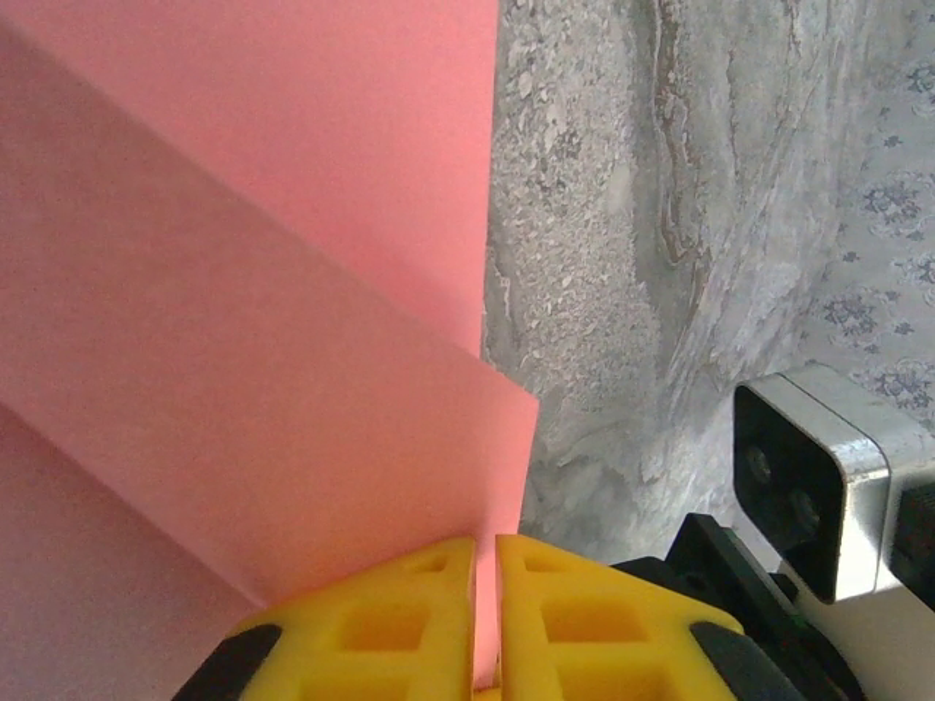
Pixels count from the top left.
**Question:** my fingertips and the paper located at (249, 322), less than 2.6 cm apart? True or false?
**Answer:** false

